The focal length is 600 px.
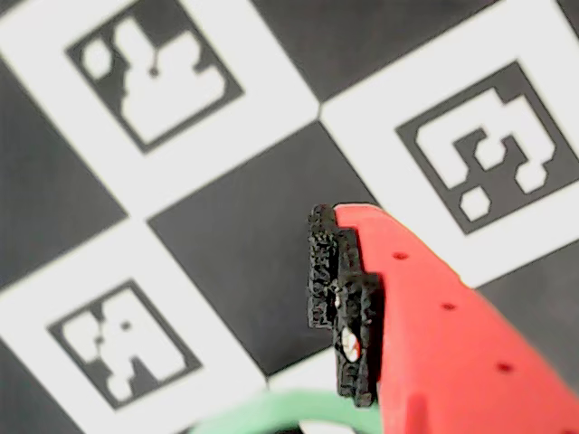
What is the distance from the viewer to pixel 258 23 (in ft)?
0.535

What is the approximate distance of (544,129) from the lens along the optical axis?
16.4 cm

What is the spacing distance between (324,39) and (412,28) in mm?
25

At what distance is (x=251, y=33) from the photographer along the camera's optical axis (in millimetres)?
163

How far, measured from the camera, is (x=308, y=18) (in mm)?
164

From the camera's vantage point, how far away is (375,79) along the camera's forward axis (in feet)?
0.540

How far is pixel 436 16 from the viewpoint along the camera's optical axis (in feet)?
0.518

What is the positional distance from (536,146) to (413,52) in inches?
1.72

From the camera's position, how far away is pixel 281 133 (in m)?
0.171

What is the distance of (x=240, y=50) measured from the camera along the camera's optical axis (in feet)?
0.539

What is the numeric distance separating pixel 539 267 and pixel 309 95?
0.086 metres

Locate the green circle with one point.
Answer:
(272, 418)

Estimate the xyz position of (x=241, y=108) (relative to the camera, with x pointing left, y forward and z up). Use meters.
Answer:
(0.020, 0.169, 0.030)

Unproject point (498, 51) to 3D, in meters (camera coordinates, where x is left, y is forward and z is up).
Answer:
(-0.051, 0.158, 0.044)
